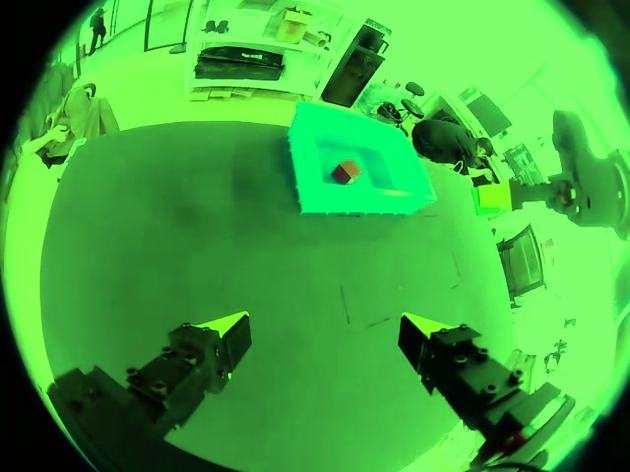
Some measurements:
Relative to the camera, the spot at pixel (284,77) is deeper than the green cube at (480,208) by 111.3 centimetres.
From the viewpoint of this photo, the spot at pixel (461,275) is 38.7 centimetres away.
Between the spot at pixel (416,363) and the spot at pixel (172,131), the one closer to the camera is the spot at pixel (416,363).
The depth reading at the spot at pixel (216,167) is 24.7 centimetres.
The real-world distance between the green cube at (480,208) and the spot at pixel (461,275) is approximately 28.9 centimetres.
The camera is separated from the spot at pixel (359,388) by 21.6 centimetres.
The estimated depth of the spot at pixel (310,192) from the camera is 23.9 centimetres.
